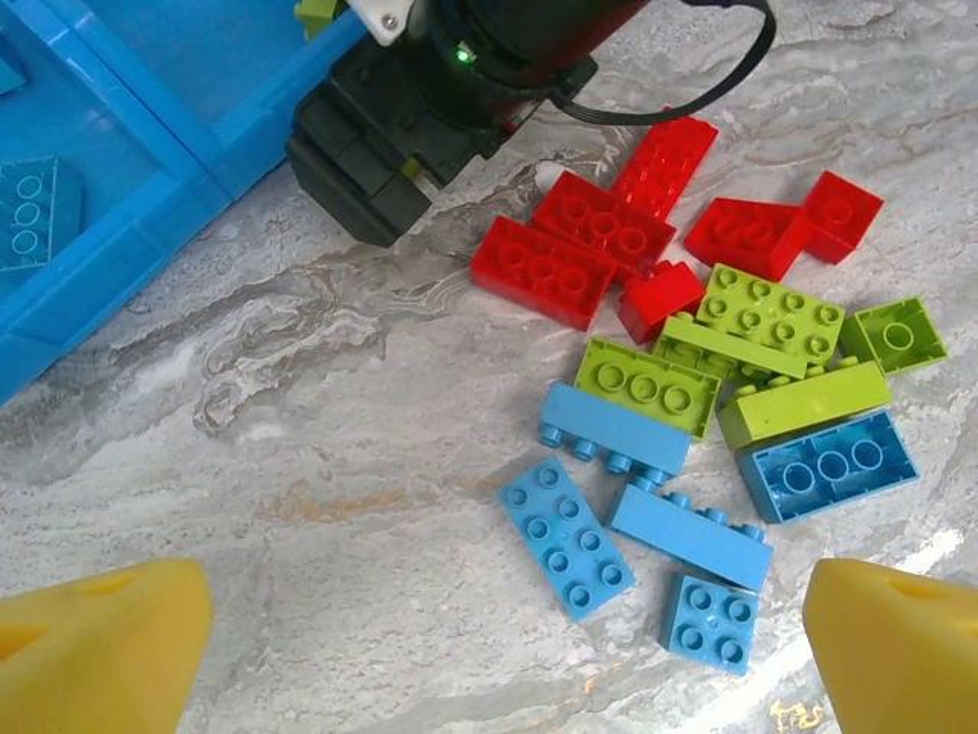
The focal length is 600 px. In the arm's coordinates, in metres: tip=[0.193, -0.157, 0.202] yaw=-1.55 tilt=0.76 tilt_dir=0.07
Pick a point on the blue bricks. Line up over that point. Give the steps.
Blue bricks: at (688, 539)
Going straight down, the gripper lands at: (527, 573)
Error right in the picture ≈ 0.066 m
Error up in the picture ≈ 0.014 m
Picture right, in the arm's axes = (cos(yaw), sin(yaw)) = (cos(-1.55), sin(-1.55)) = (0.021, -1.000)
Picture up, in the arm's axes = (-sin(yaw), cos(yaw)) = (1.000, 0.021)
Move = error right × picture right + error up × picture up = 0.066 × (0.021, -1.000) + 0.014 × (1.000, 0.021) = (0.015, -0.066) m
Target = tip + move = (0.193, -0.157) + (0.015, -0.066) = (0.208, -0.223) m
Length of the move = √(0.015² + (-0.066)²) = 0.068 m
Already lined up (within 0.02 m)? 0.068 ≥ 0.02, so no
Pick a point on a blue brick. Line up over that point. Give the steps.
Blue brick: at (31, 214)
Going straight down, the gripper lands at: (527, 573)
Error right in the picture ≈ -0.258 m
Error up in the picture ≈ 0.179 m
Picture right, in the arm's axes = (cos(yaw), sin(yaw)) = (cos(-1.55), sin(-1.55)) = (0.021, -1.000)
Picture up, in the arm's axes = (-sin(yaw), cos(yaw)) = (1.000, 0.021)
Move = error right × picture right + error up × picture up = -0.258 × (0.021, -1.000) + 0.179 × (1.000, 0.021) = (0.174, 0.262) m
Target = tip + move = (0.193, -0.157) + (0.174, 0.262) = (0.367, 0.105) m
Length of the move = √(0.174² + 0.262²) = 0.315 m
Already lined up (within 0.02 m)? 0.315 ≥ 0.02, so no
